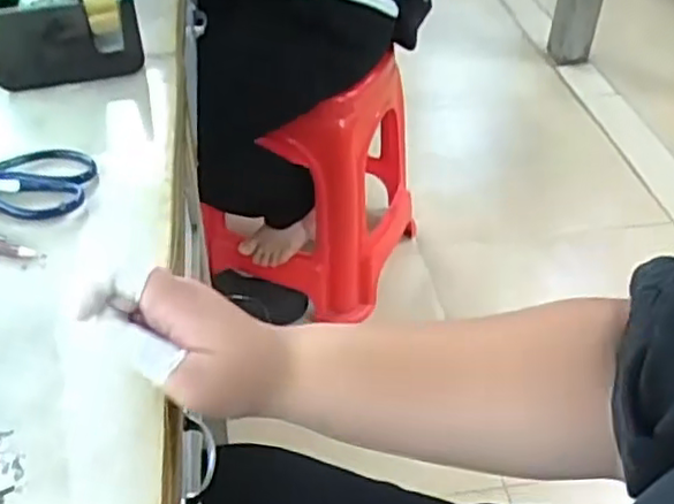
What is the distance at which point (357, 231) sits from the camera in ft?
4.782

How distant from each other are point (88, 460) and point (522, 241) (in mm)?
1523

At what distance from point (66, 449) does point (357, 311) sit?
1.150m

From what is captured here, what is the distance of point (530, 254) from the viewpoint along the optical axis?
184.0 cm

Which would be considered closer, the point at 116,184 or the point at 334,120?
the point at 116,184

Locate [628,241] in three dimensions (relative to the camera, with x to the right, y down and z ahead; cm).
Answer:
(63.5, -2.4, 164.4)

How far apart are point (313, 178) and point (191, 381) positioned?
101.5cm

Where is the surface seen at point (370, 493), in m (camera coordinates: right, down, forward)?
(0.025, 0.182, 0.570)

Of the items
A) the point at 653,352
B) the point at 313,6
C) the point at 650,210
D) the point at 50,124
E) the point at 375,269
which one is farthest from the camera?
the point at 650,210

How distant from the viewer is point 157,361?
37.9cm

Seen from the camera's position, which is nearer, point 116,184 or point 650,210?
point 116,184

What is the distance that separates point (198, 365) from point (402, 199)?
1234mm

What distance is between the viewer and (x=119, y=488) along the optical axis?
36.4 cm

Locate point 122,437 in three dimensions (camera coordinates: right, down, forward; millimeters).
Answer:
(-108, 93, 378)

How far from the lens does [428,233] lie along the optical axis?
5.538ft

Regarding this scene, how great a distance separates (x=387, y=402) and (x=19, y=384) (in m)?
0.211

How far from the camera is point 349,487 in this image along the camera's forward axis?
1.865ft

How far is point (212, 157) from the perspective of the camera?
1.342 m

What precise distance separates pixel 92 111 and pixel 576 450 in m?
0.482

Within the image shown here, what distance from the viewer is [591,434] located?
16.02 inches

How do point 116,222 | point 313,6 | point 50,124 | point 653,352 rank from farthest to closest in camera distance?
1. point 313,6
2. point 50,124
3. point 116,222
4. point 653,352

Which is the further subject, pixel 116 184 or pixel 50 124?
pixel 50 124

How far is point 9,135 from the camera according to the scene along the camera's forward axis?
2.105ft
